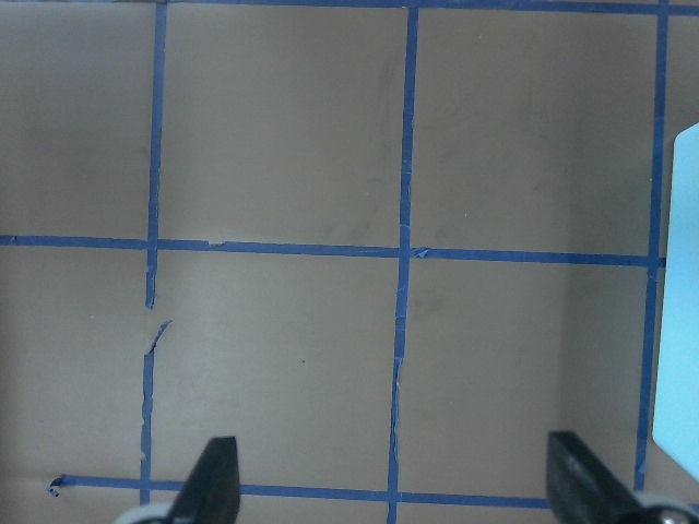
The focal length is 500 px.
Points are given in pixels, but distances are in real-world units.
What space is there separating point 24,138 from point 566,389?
58.5cm

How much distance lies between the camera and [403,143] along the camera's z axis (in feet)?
1.60

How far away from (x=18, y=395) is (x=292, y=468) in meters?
0.28

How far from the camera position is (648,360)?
1.596ft

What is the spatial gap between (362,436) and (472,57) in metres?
0.38

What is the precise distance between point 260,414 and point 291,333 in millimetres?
86

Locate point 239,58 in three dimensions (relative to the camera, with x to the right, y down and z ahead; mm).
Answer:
(-113, -194, 488)

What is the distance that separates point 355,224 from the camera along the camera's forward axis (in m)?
0.49

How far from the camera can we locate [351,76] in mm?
486

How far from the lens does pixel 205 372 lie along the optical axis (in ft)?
1.63

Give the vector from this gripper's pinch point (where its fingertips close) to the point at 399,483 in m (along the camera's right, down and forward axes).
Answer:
(0.032, 0.161, 0.337)

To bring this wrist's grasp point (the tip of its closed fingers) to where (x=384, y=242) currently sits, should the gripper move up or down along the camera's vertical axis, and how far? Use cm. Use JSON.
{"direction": "up", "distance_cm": 7.5}

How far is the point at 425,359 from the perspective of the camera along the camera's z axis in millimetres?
492

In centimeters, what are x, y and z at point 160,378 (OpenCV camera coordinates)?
(-19.4, 11.8, 49.9)

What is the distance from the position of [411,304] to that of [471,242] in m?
0.08

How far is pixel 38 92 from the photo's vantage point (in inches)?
19.42

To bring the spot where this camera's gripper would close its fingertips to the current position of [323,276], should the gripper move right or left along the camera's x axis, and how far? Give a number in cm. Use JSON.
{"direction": "left", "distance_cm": 4.2}

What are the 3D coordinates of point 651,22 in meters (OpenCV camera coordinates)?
(0.281, -0.225, 0.477)

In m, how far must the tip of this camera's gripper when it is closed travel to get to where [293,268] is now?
0.34

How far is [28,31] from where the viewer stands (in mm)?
492

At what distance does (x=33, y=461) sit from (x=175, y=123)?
0.37 metres

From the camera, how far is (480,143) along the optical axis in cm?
48.5
